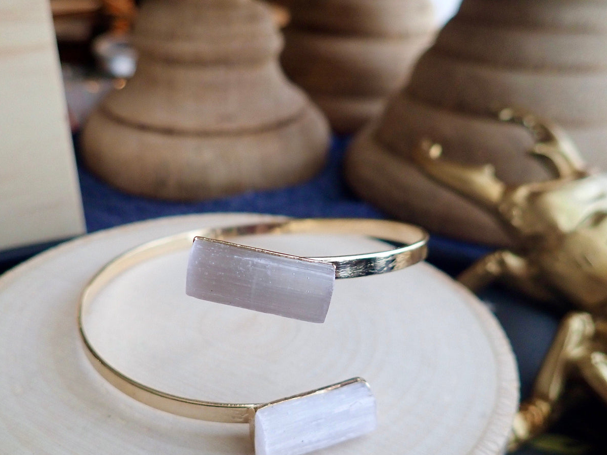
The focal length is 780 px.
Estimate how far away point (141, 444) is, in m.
0.130
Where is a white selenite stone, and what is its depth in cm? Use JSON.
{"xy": [260, 280], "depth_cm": 12.8}
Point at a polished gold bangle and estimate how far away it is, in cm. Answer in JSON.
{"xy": [338, 262], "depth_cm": 13.1}
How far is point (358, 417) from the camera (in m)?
0.130
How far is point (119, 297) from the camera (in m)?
0.163
